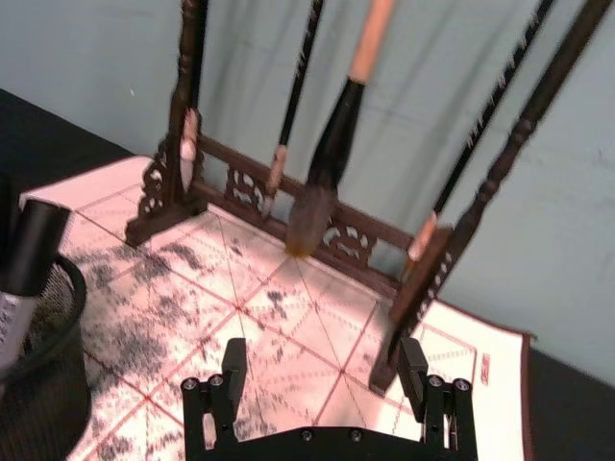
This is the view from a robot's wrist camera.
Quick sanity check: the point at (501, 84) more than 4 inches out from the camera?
Yes.

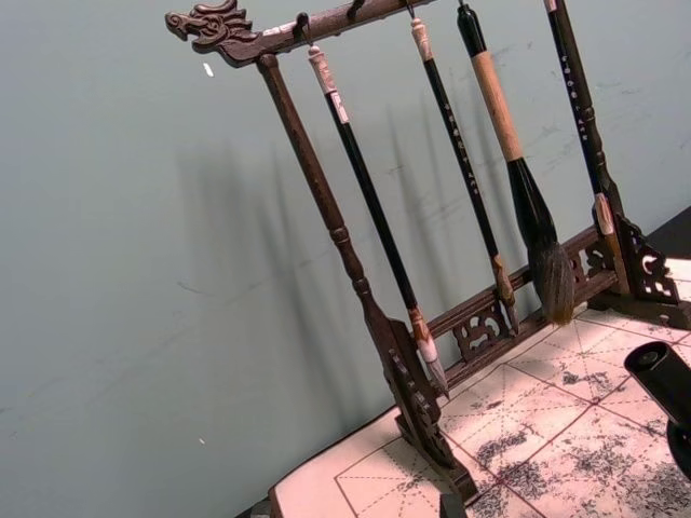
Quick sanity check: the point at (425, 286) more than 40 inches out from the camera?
No.

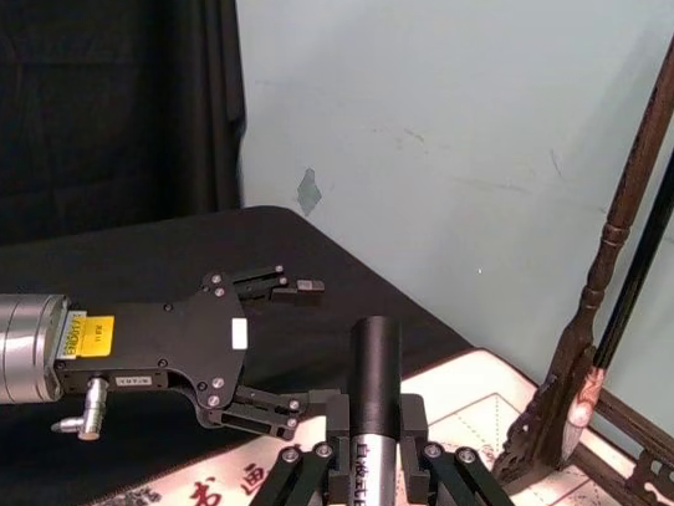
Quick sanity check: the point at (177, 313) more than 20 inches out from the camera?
No.

